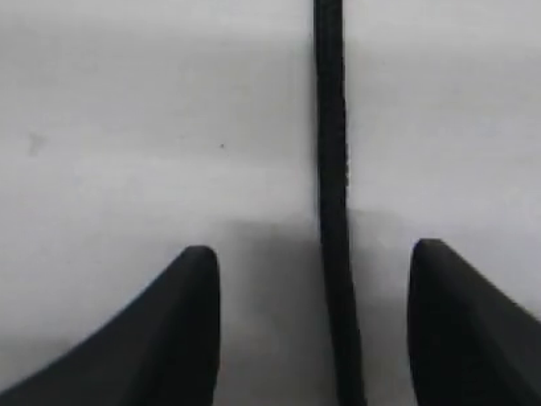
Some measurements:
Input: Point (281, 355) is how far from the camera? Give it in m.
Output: Approx. 0.157 m
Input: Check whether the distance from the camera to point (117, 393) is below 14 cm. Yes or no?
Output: Yes
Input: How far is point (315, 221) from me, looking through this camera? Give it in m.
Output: Approx. 0.154 m
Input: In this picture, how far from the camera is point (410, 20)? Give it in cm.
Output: Approx. 15.0 cm
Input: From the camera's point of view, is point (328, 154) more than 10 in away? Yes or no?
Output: No
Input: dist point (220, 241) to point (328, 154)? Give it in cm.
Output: Approx. 3.3 cm
